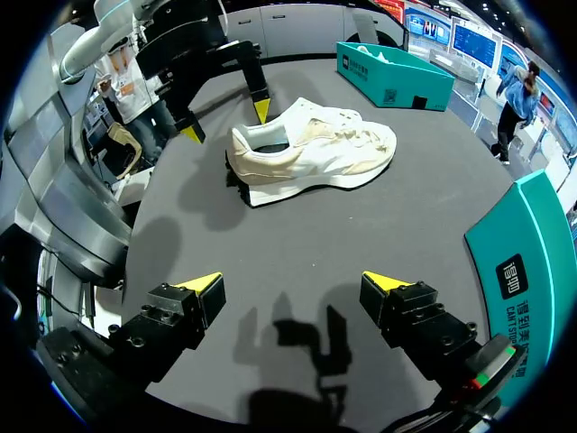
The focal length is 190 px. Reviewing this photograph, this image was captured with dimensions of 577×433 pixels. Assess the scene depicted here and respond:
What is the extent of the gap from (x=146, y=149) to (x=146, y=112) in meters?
0.26

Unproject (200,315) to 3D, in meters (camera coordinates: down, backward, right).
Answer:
(0.051, -0.072, -0.043)

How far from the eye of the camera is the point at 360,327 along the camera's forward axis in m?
0.18

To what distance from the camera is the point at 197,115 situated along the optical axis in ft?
1.72

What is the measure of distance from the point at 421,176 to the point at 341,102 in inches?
12.21

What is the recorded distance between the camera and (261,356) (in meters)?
0.17

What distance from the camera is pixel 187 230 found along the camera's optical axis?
0.28 m

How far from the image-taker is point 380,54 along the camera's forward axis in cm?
43.4

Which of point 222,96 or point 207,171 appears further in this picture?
point 222,96

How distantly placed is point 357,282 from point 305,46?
105.85 inches

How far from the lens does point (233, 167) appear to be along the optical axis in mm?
257

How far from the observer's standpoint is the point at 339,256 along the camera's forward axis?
9.44 inches

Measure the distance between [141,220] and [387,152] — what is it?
1.588ft

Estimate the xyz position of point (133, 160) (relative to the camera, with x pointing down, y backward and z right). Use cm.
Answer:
(-43.3, -126.6, -145.3)

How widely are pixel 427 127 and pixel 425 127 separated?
0.041 ft

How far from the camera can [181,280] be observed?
0.24 meters

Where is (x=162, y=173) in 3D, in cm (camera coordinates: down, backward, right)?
(-8.1, -38.0, -31.3)

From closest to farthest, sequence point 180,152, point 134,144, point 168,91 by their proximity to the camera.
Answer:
point 168,91, point 180,152, point 134,144

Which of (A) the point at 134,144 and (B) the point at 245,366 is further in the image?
(A) the point at 134,144

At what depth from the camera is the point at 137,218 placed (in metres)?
0.31

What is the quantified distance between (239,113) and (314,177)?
356mm

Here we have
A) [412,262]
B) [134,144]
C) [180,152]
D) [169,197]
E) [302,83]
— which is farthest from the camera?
[134,144]

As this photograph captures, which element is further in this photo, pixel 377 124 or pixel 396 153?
pixel 396 153
